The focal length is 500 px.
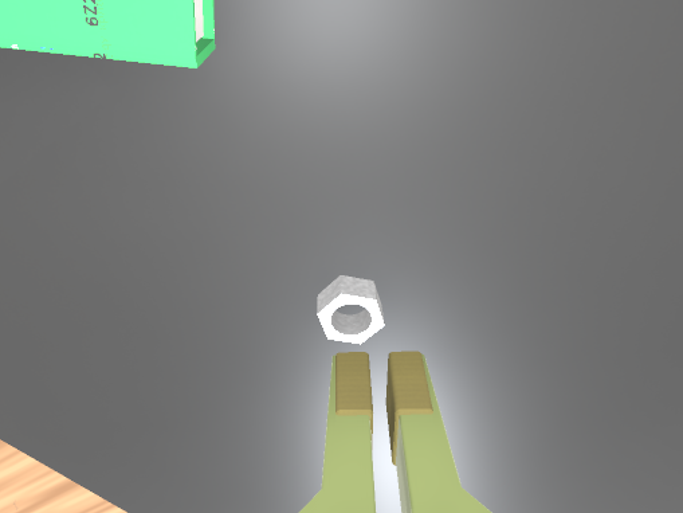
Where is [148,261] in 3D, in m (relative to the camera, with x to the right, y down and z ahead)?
(-0.051, 0.001, 0.131)

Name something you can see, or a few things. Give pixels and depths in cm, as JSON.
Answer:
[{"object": "nut", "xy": [350, 322], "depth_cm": 14.0}]

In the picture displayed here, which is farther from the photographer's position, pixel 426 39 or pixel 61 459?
pixel 61 459

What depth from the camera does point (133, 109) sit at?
10.9 centimetres

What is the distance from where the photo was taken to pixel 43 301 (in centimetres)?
13.8

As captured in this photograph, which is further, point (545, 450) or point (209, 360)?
point (545, 450)

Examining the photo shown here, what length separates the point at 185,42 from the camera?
85mm

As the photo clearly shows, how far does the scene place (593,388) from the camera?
0.163 m

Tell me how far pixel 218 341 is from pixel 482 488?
0.120 meters

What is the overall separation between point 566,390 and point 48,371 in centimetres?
16.4

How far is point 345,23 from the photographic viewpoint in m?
0.100

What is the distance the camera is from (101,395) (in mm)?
159

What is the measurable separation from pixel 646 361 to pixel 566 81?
98 mm

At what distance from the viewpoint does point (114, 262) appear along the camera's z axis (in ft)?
0.430

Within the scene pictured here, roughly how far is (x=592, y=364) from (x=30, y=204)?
0.165m

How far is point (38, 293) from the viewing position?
136mm

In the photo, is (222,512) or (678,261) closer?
(678,261)

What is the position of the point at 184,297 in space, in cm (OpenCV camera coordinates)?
(-4.3, 1.1, 13.8)
